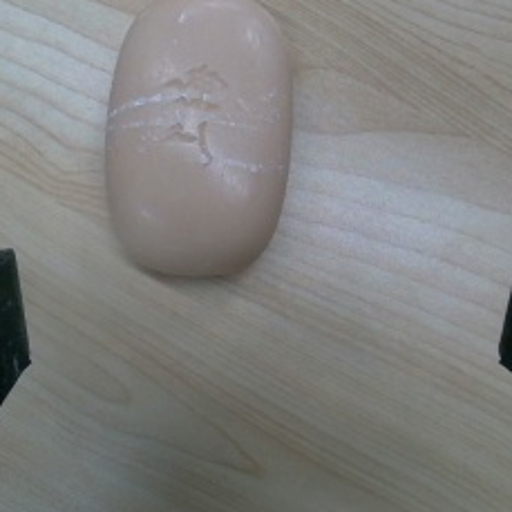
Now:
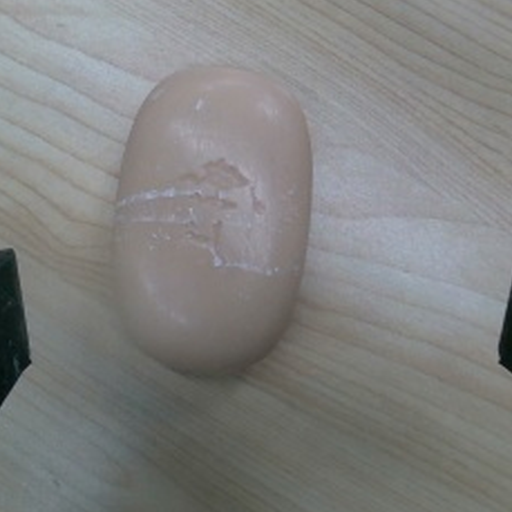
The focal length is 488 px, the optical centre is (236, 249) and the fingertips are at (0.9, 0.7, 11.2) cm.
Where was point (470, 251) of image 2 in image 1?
[451, 161]
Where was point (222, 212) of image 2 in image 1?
[206, 113]
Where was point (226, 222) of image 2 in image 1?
[211, 122]
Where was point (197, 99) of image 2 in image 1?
[180, 13]
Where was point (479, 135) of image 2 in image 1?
[453, 52]
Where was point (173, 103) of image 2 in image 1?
[157, 20]
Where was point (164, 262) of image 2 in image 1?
[153, 162]
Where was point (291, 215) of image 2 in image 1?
[273, 116]
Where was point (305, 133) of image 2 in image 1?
[282, 44]
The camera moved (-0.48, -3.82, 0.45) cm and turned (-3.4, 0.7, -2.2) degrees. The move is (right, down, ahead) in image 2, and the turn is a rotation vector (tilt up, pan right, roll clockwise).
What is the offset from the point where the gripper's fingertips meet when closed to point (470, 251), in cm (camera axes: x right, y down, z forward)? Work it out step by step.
Match in image 1: (451, 161)
Lens distortion: small
Without the rotation = (451, 161) rotated by (3.4, -0.7, 2.2) degrees = (450, 140)
Disparity in y = 140 - 251 = -111 px
Pixels from centre = 140 - 249 = -109 px
Depth = (focal length * move down - pixels from centre * move ahead) / disparity = (488 * (-3.82) - (-109) * 0.45) / (-111) = (-1864.16 - (-49.05)) / (-111) = -1815.11 / (-111) = 16.4 cm
Right of the camera = (x - centre x) * depth / focal length = (470 - 236) * 16.4 / 488 = 7.9 cm
Down from the camera = (y - centre y) * depth / focal length = (251 - 249) * 16.4 / 488 = 0.1 cm
Offset = (right, down, depth) - fingertips = (7.9, 0.1, 16.4) - (0.9, 0.7, 11.2) = (7.0, -0.6, 5.2) cm
Between the fingers? no
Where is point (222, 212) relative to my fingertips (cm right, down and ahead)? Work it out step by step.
Match in image 1: (206, 113)
Lens distortion: small
Without the rotation = (206, 113) rotated by (3.4, -0.7, 2.2) degrees = (205, 80)
Disparity in y = 80 - 212 = -132 px
Pixels from centre = 80 - 249 = -169 px
Depth = (focal length * move down - pixels from centre * move ahead) / disparity = (488 * (-3.82) - (-169) * 0.45) / (-132) = (-1864.16 - (-76.05)) / (-132) = -1788.11 / (-132) = 13.5 cm
Right of the camera = (x - centre x) * depth / focal length = (222 - 236) * 13.5 / 488 = -0.4 cm
Down from the camera = (y - centre y) * depth / focal length = (212 - 249) * 13.5 / 488 = -1.0 cm
Offset = (right, down, depth) - fingertips = (-0.4, -1.0, 13.5) - (0.9, 0.7, 11.2) = (-1.3, -1.7, 2.3) cm
Between the fingers? no
